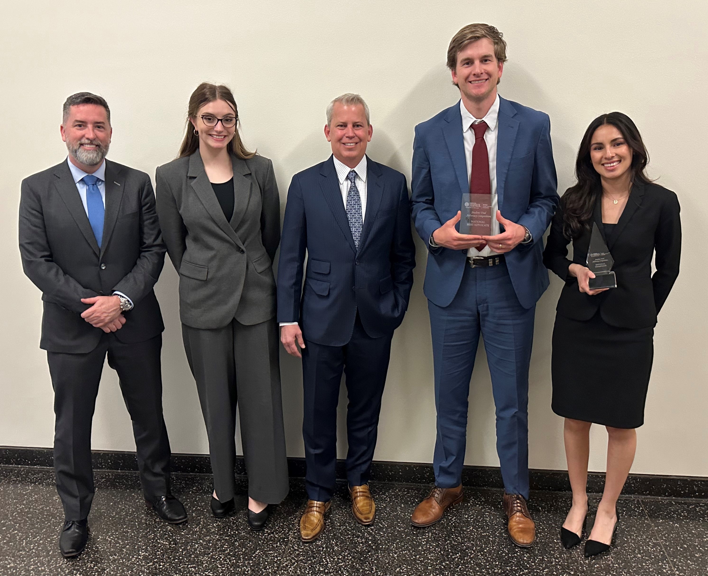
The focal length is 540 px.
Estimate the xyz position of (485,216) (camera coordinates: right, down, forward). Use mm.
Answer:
(504, -274, 2062)

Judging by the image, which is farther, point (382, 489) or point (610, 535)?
point (382, 489)

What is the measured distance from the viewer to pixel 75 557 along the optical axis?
92.2 inches

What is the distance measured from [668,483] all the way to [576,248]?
4.59 feet

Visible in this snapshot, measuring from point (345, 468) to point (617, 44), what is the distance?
2344 millimetres

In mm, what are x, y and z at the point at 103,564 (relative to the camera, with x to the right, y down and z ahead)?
(-1068, 1177, 2293)

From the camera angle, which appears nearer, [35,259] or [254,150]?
[35,259]

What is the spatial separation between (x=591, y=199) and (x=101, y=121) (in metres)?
2.02

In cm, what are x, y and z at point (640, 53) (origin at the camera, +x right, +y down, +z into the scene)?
(124, -101, 233)

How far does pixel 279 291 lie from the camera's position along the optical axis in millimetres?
2354

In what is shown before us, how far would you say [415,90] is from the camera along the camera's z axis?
8.08 feet

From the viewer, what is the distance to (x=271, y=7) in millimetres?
2453

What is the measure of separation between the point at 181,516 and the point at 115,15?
2.38m

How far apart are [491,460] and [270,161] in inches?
72.8

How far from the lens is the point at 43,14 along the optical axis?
8.41 feet

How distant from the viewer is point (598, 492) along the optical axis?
2715 mm

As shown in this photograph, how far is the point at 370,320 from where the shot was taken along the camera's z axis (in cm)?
231

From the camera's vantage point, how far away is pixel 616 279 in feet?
6.91

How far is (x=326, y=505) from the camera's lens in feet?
8.38

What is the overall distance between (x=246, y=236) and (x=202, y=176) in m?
0.31

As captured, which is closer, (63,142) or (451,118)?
(451,118)
